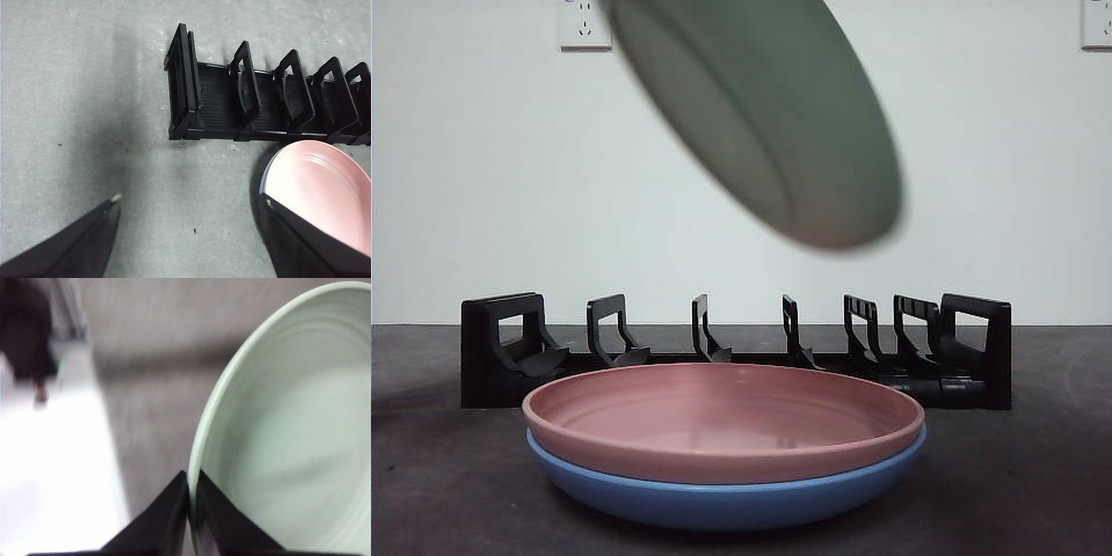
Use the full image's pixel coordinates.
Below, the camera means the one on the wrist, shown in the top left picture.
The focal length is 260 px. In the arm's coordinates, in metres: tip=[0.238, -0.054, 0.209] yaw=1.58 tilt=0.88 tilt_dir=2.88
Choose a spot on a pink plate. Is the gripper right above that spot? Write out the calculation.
Pink plate: at (325, 191)
Going straight down, the gripper lands at: (138, 245)
Offset right in the picture ~ 0.252 m
Offset up in the picture ~ 0.076 m
Picture right, in the arm's axes = (cos(yaw), sin(yaw)) = (cos(1.58), sin(1.58)) = (-0.009, 1.000)
Picture up, in the arm's axes = (-sin(yaw), cos(yaw)) = (-1.000, -0.009)
Move = offset right * picture right + offset up * picture up = 0.252 * (-0.009, 1.000) + 0.076 * (-1.000, -0.009) = (-0.078, 0.251) m
Target = tip + move = (0.238, -0.054) + (-0.078, 0.251) = (0.160, 0.197) m
Length of the move = sqrt((-0.078)**2 + 0.251**2) = 0.263 m
Lined up (within 0.02 m)? 0.263 >= 0.02, so no
